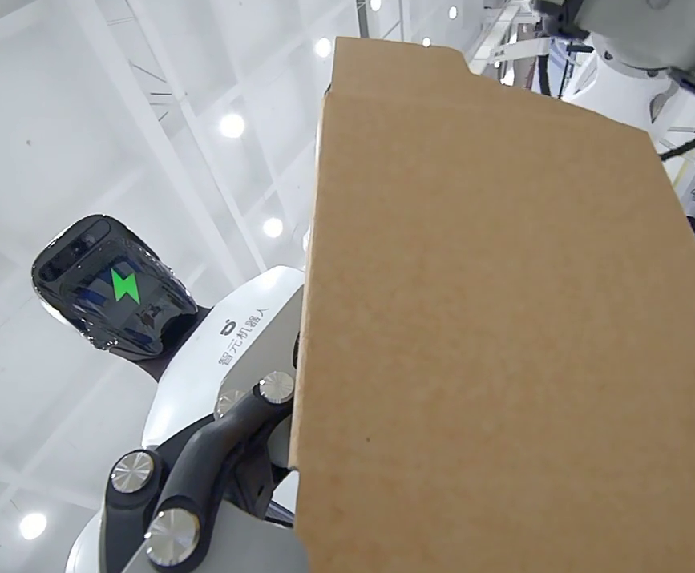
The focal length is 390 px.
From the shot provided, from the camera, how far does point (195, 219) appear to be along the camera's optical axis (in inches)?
156.64

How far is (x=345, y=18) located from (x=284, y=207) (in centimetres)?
265.1

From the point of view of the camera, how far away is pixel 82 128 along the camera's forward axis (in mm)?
3223

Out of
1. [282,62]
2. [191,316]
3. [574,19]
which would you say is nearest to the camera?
[574,19]

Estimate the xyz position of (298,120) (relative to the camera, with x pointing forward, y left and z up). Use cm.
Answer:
(489.5, 68.1, 216.7)

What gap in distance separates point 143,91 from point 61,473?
4.070 m

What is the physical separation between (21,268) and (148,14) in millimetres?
2562

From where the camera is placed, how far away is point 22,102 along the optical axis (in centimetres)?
287.0

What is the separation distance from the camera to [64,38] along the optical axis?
9.506 feet

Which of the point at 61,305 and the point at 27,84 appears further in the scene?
the point at 27,84

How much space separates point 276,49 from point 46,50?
7.501 feet

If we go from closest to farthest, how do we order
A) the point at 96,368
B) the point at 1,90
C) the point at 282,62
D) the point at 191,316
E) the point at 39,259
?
the point at 39,259, the point at 191,316, the point at 1,90, the point at 96,368, the point at 282,62

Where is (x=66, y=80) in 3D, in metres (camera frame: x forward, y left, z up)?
(3.022, 2.399, 1.749)

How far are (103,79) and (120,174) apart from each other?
837 millimetres

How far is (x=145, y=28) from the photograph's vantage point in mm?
3184

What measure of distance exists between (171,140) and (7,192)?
1.463m

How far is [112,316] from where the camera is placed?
50.3 cm

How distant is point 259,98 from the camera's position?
437.8cm

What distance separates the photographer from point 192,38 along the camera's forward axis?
11.668 ft

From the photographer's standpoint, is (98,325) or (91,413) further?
(91,413)

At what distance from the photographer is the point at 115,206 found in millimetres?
3599

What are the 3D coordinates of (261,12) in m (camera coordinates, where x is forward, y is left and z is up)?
(3.970, 0.962, 2.999)
